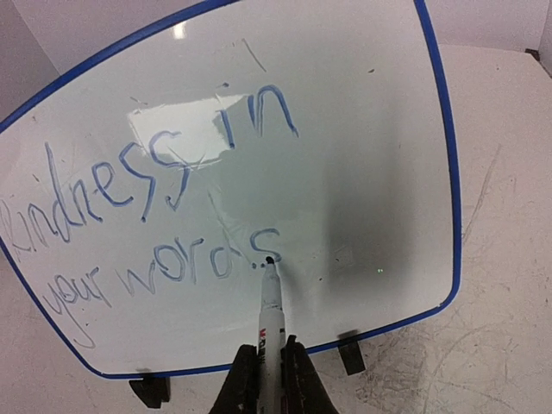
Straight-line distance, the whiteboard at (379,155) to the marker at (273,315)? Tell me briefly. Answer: Roughly 8.8 centimeters.
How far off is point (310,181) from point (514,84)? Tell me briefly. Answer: Approximately 41.1 centimeters.
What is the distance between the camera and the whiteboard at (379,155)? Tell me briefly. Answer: Roughly 13.6 centimeters.
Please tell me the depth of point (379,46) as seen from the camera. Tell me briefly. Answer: 11.7 centimeters, roughly.
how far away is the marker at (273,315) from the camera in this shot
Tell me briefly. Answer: It's about 10.7 centimeters away.
